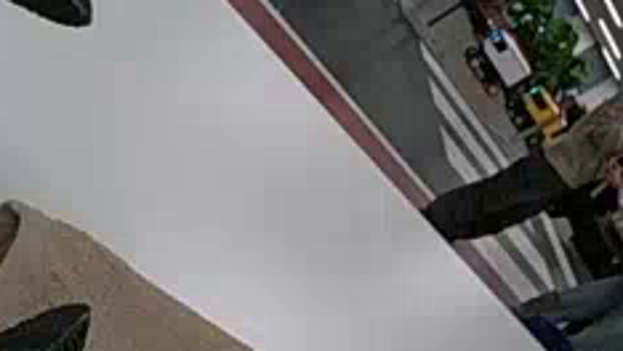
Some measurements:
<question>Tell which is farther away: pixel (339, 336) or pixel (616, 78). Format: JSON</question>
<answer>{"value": "pixel (616, 78)"}</answer>
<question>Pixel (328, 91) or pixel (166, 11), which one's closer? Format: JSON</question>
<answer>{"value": "pixel (166, 11)"}</answer>
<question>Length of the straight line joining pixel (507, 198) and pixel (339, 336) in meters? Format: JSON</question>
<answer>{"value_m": 2.61}</answer>
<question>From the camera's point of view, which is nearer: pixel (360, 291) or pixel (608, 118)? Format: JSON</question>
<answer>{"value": "pixel (360, 291)"}</answer>
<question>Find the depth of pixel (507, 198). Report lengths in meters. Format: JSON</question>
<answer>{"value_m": 2.95}</answer>
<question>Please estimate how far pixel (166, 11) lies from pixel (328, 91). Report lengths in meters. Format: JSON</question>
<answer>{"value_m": 2.94}</answer>
